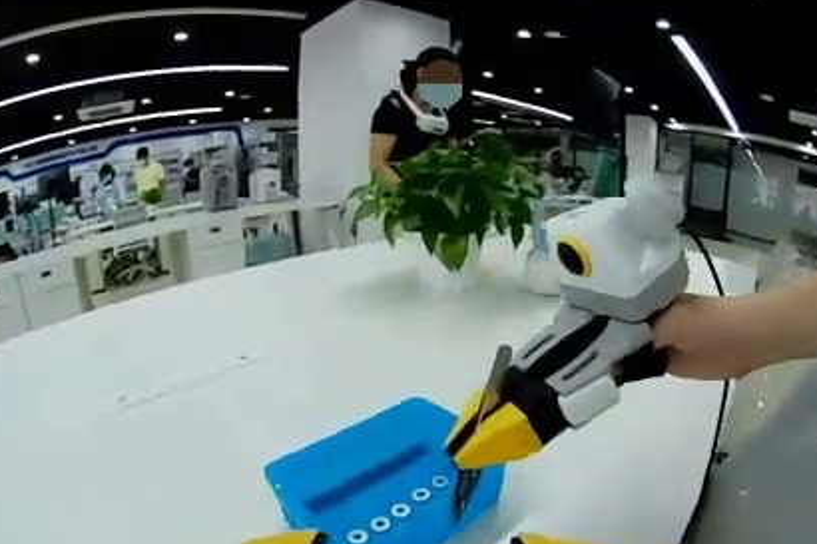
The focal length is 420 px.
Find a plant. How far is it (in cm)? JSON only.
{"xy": [461, 192], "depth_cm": 70.6}
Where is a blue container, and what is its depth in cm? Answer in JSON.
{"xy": [371, 487], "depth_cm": 34.8}
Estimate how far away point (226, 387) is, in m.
0.511
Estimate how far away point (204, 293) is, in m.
0.897
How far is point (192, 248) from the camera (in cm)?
233.8
